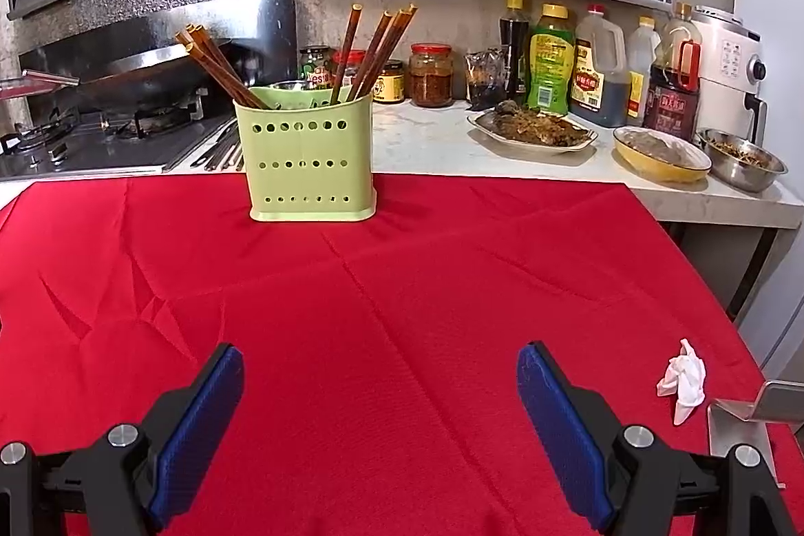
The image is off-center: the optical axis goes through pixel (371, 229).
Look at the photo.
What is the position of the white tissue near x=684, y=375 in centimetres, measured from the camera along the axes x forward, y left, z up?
(23.1, -21.7, -9.7)
